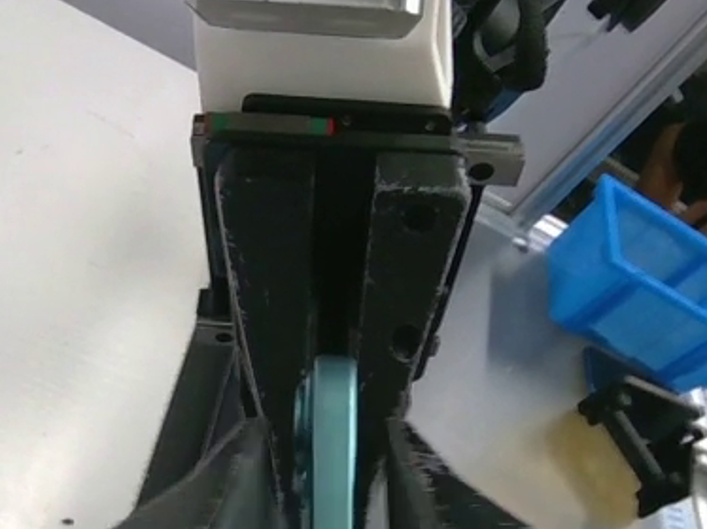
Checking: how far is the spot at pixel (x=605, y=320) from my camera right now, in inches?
It's 31.9 inches away.
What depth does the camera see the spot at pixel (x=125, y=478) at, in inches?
Estimated at 19.0 inches.
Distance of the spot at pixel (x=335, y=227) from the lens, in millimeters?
Looks like 188 millimeters.
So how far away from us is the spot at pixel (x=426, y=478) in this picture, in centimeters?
It's about 10.5 centimeters away.
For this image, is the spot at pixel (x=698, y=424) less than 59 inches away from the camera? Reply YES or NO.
YES
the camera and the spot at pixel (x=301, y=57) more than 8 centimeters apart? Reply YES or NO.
YES
